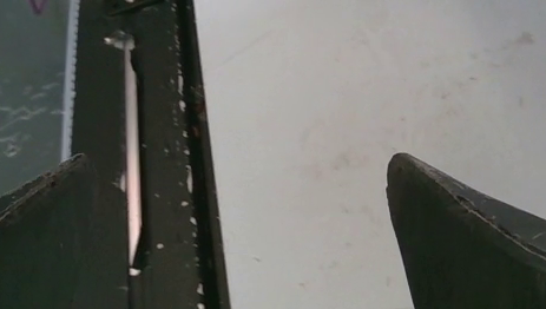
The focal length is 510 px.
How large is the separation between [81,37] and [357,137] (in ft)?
1.058

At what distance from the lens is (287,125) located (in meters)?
0.428

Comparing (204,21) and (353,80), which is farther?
(204,21)

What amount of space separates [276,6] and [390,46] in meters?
0.121

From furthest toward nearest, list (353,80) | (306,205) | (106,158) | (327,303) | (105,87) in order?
(105,87) → (106,158) → (353,80) → (306,205) → (327,303)

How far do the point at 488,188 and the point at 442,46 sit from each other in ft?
0.402

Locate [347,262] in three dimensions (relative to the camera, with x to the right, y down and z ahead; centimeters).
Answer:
(5.2, 7.5, 37.3)

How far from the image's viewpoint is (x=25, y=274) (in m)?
0.101

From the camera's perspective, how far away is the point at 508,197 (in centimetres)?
36.0

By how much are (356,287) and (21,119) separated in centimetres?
37.1

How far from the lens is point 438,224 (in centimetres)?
11.5

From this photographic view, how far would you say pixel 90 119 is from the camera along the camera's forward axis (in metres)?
0.483

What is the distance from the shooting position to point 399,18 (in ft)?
1.437

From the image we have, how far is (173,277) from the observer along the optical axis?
15.75 inches

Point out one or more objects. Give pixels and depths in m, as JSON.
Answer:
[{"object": "black rail", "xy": [151, 116], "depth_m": 0.468}]

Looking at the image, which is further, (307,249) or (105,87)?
(105,87)

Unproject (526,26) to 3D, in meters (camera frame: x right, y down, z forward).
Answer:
(0.200, -0.102, 0.404)

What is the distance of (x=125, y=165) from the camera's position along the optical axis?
45.2cm
